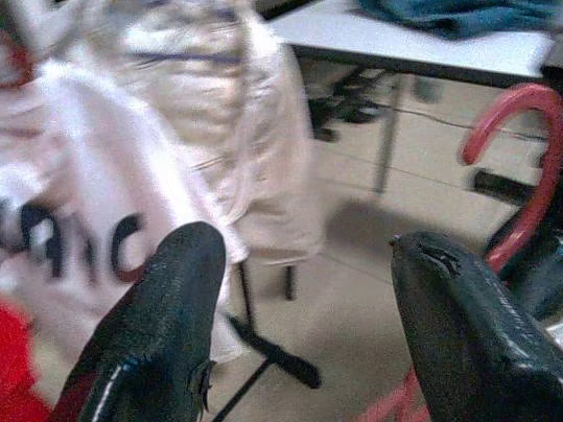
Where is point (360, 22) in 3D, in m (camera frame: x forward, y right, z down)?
(0.824, 0.153, -0.364)

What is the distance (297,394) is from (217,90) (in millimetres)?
670

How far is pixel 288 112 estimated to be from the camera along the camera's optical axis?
0.618 meters

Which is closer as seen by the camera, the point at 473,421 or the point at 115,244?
the point at 473,421

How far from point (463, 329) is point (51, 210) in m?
0.533

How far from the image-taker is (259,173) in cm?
68.4

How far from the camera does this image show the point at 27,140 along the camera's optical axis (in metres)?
0.456

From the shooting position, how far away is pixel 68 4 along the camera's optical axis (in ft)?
1.644

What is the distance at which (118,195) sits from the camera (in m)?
0.477

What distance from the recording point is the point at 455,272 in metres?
0.075

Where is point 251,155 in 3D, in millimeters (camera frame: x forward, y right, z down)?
(643, -46, -84)

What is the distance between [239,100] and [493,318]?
1.804 feet

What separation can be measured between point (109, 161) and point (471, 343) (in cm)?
44.4

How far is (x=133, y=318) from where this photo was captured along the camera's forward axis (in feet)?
0.207

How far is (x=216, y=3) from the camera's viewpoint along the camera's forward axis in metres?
0.547

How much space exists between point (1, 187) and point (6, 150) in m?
0.048

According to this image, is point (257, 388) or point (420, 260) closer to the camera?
point (420, 260)

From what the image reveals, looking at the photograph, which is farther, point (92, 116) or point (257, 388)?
point (257, 388)

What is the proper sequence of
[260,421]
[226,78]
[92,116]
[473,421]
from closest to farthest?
[473,421]
[92,116]
[226,78]
[260,421]

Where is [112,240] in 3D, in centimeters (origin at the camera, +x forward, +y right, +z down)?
(51.5, -20.7, 3.7)

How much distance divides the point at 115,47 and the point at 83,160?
17.0 cm

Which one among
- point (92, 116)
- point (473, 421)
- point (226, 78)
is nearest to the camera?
point (473, 421)

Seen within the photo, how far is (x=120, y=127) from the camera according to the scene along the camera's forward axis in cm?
42.4
